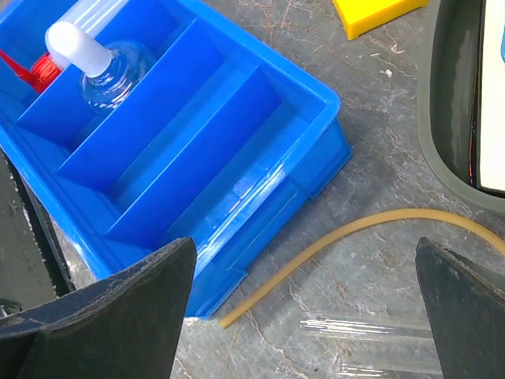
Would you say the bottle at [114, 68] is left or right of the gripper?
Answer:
My answer: left.
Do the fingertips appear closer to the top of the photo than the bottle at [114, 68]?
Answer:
No.
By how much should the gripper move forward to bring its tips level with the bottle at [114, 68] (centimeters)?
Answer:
Something like 22.4cm.
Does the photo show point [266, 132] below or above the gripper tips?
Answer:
In the photo, point [266, 132] is above the gripper tips.
